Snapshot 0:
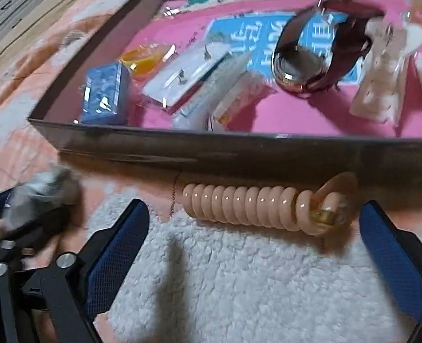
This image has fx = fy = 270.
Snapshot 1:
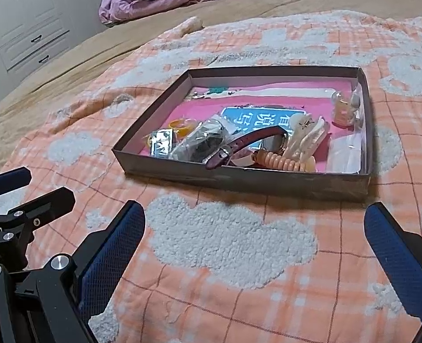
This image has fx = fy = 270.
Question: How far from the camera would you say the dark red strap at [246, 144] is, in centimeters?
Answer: It's 28.7 cm away.

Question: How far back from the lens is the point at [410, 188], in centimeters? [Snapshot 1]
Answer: Estimated at 21.6 cm.

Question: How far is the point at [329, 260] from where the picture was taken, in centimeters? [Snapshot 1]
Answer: Its depth is about 21.1 cm.

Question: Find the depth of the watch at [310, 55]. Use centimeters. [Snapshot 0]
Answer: Close to 14.7 cm.

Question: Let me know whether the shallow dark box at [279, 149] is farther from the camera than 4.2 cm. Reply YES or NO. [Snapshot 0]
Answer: YES

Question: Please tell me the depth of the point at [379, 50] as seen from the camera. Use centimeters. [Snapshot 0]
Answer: Somewhere near 10.2 cm.

